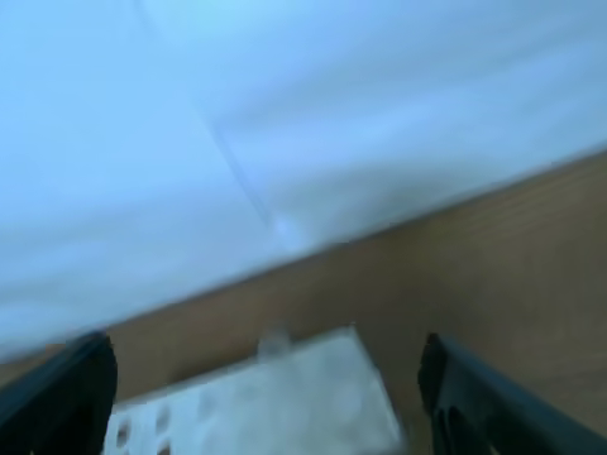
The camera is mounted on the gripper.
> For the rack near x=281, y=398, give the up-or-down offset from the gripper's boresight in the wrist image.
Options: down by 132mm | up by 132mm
down by 132mm
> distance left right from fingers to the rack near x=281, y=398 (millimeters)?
right by 7mm
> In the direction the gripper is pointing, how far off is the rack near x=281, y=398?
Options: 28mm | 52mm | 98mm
98mm
